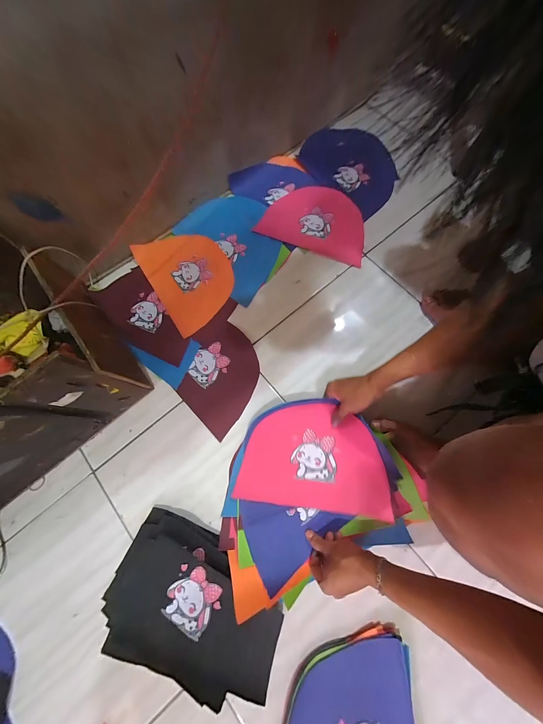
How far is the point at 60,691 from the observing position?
1.348 feet

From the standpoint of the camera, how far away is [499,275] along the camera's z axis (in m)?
0.533

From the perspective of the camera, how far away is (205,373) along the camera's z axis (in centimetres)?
55.7

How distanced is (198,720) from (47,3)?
101.1cm

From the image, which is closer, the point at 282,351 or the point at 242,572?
the point at 242,572

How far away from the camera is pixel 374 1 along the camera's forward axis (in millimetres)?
528

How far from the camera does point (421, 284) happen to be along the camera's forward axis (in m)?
0.579

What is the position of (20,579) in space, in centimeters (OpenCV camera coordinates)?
(-45.4, 39.3, 45.3)

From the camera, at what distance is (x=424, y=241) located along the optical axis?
614 mm

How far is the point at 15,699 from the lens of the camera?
41.1 centimetres

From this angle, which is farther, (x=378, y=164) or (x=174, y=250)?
(x=378, y=164)

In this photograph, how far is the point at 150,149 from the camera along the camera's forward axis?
0.512 m

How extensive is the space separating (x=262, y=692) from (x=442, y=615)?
0.327m

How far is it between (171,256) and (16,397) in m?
0.433

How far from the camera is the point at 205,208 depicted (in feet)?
2.078

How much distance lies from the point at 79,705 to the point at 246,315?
2.408 ft

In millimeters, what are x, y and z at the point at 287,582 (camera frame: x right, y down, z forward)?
(27, 371, 423)

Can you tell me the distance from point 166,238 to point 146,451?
0.526 m

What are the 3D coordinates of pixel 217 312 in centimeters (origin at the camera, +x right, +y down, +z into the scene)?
(-12.6, -11.6, 58.7)

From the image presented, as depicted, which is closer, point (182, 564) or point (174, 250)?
point (182, 564)

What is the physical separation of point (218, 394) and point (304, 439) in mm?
202
